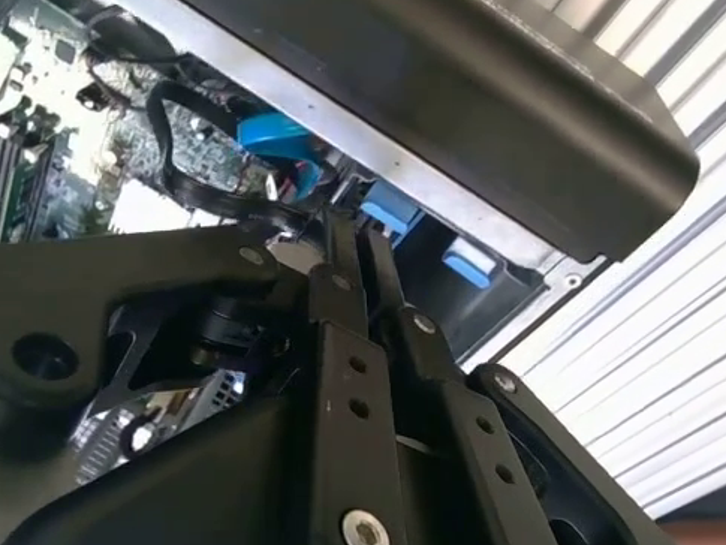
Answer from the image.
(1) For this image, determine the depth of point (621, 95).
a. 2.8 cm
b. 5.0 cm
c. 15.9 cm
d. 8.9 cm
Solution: c
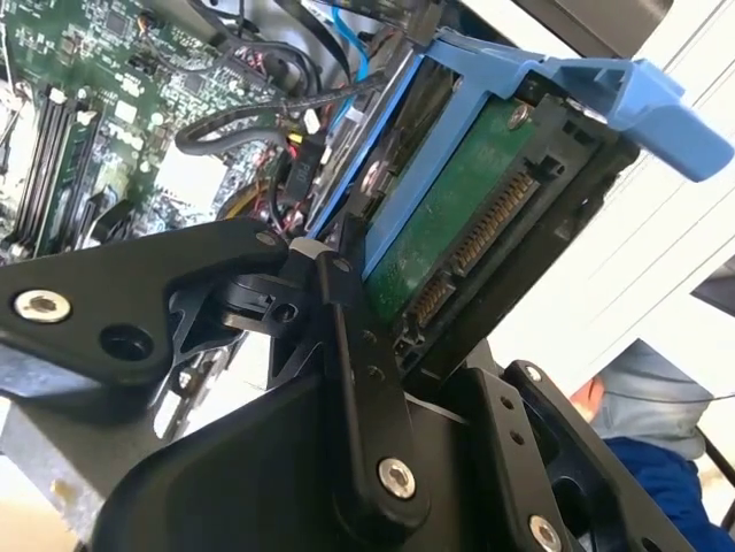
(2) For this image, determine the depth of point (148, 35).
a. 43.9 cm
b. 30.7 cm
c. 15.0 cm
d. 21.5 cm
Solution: b
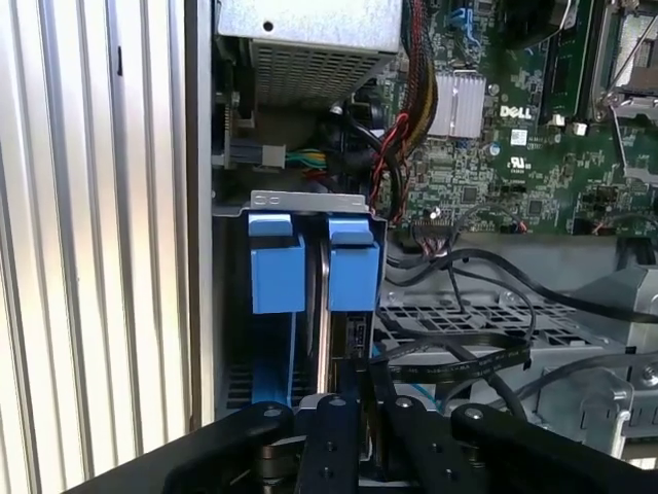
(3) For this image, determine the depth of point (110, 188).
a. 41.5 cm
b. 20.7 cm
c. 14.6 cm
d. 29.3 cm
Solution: d
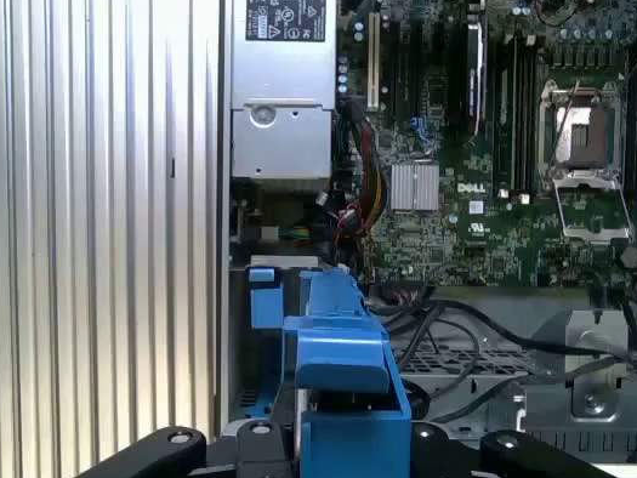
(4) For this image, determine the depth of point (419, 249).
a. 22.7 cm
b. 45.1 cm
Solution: b
